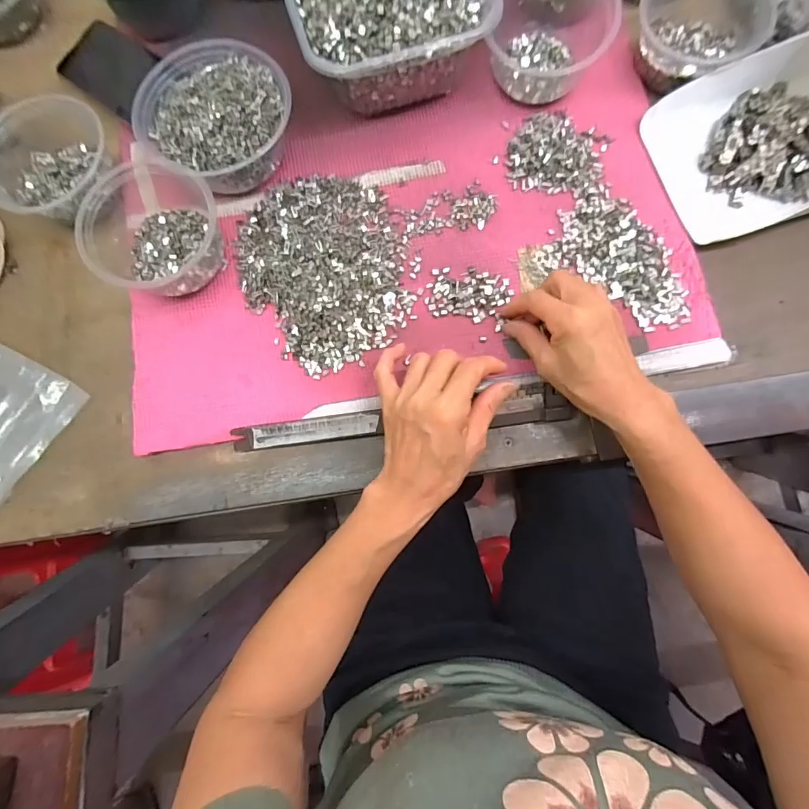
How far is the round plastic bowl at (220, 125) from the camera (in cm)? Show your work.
Edges: (131, 116), (290, 116)
Actual span ~ 14.8 cm
Span in pixels = 290 - 131 = 159 px
Focal length ~ 440 px
Depth = focal length * actual span / span in pixels = 440 * 14.8 / 159 = 41.0 cm
